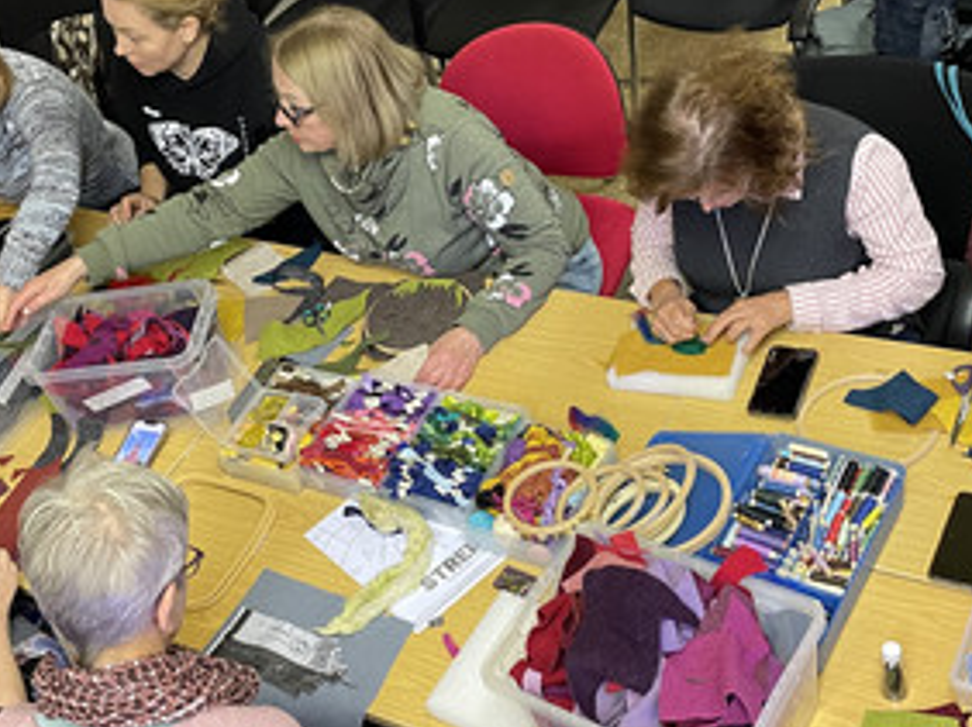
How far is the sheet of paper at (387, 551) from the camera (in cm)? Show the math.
Edges: (344, 503), (456, 604)
True size ≈ 24.8 cm
Size in the image = √((456 - 344)² + (604 - 503)²) = 151 px
Focal length ≈ 1220 px
Distance from the camera = focal length × true size / size in the image = 1220 × 24.8 / 151 = 200.4 cm
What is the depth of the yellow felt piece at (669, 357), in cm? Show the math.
Edges: (611, 352), (737, 353)
True size ≈ 22.6 cm
Size in the image = √((737 - 611)² + (353 - 352)²) = 126 px
Distance from the camera = focal length × true size / size in the image = 1220 × 22.6 / 126 = 218.8 cm
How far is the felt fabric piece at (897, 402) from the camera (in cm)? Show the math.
Edges: (850, 390), (927, 415)
True size ≈ 13.3 cm
Size in the image = √((927 - 850)² + (415 - 390)²) = 81 px
Distance from the camera = focal length × true size / size in the image = 1220 × 13.3 / 81 = 200.3 cm
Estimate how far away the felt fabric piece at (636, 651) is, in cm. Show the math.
Edges: (594, 568), (594, 718)
True size ≈ 19.6 cm
Size in the image = 718 - 568 = 150 px
Distance from the camera = focal length × true size / size in the image = 1220 × 19.6 / 150 = 159.4 cm
